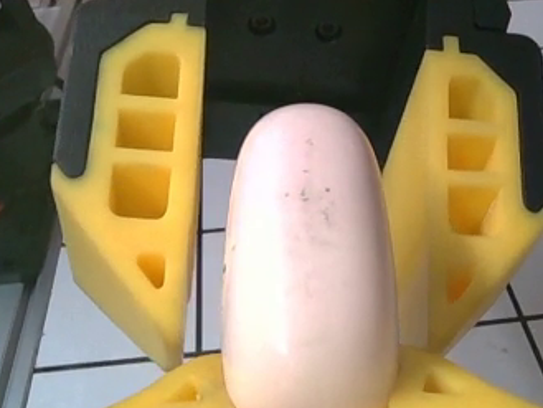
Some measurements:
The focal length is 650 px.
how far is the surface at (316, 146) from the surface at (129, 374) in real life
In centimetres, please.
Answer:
Around 34.0 cm
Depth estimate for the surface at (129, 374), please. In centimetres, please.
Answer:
Around 39.4 cm
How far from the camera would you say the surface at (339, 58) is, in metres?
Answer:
Around 0.162 m
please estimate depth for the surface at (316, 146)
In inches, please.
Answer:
Around 3.3 in
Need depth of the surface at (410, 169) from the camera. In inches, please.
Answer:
Around 5.1 in
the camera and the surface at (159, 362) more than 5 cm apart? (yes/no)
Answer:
Yes
